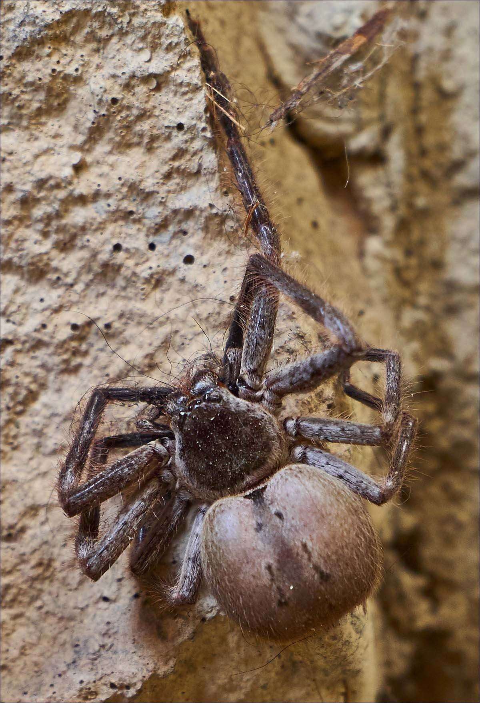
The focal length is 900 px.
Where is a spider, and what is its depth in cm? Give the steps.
Position in the image: (244, 453)
Opposite edges: (198, 27), (244, 626)
Size in pixels = sqrt((244 - 198)**2 + (626 - 27)**2) = 601 px
Physical size ~ 5.6 cm
Distance from the camera = focal length * physical size / size in pixels = 900 * 5.6 / 601 = 8.4 cm
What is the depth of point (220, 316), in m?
0.092
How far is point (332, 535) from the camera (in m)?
0.079
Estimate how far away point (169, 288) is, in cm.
9.2
